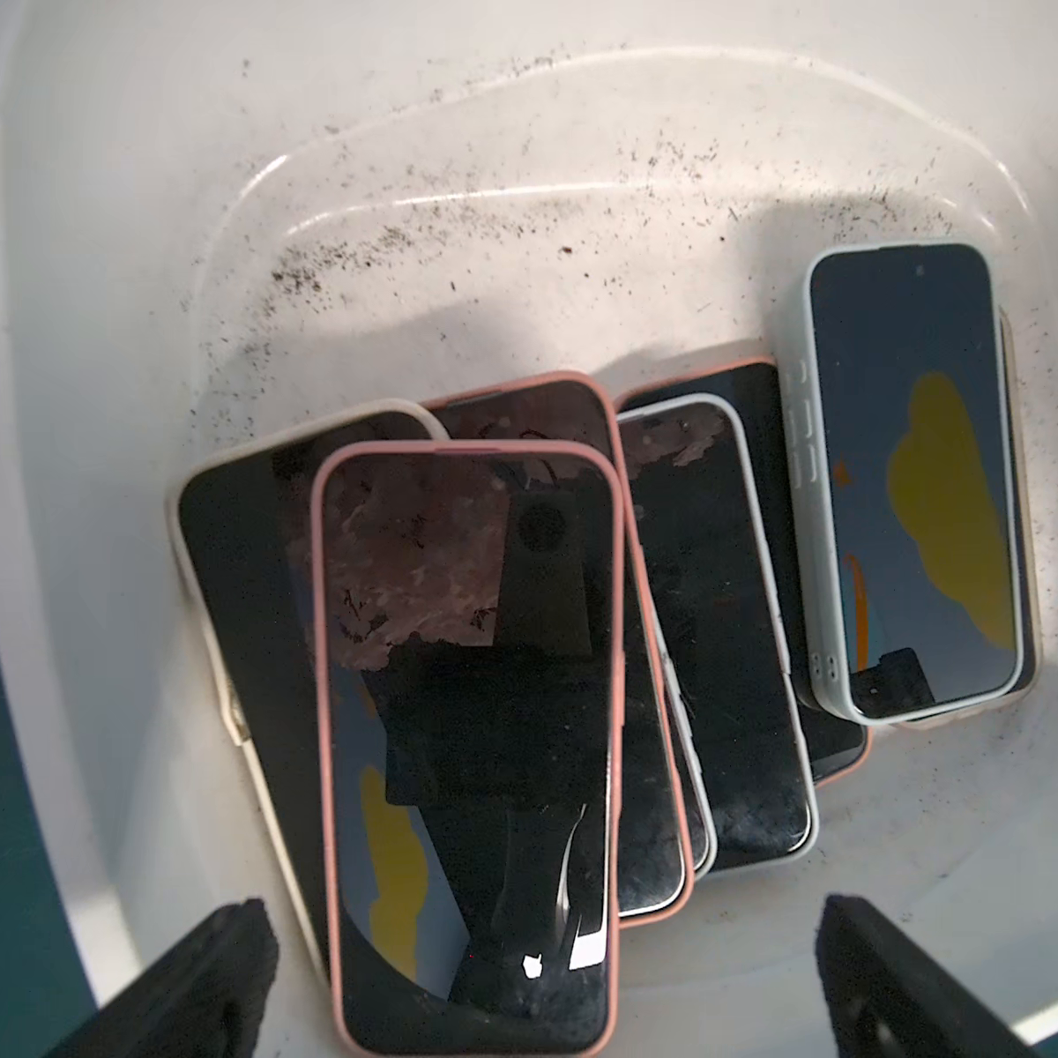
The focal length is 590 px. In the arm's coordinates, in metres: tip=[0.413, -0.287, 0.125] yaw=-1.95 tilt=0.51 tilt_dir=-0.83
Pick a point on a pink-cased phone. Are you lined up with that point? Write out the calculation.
Pink-cased phone: pixel (408, 450)
Going straight down, the gripper lands at: (491, 776)
Gap right in the image ≈ -0.021 m
Gap up in the image ≈ 0.078 m
Image right, in the arm's axes = (cos(yaw), sin(yaw)) = (cos(-1.95), sin(-1.95)) = (-0.370, -0.929)
Image up, in the arm's axes = (-sin(yaw), cos(yaw)) = (0.929, -0.370)
Move = gap right * image right + gap up * image up = -0.021 * (-0.370, -0.929) + 0.078 * (0.929, -0.370) = (0.080, -0.009) m
Goal = tip + move = (0.413, -0.287) + (0.080, -0.009) = (0.493, -0.296) m
Length of the move = sqrt(0.080^2 + (-0.009)^2) = 0.081 m
Lined up (within 0.02 m)? 0.081 >= 0.02, so no
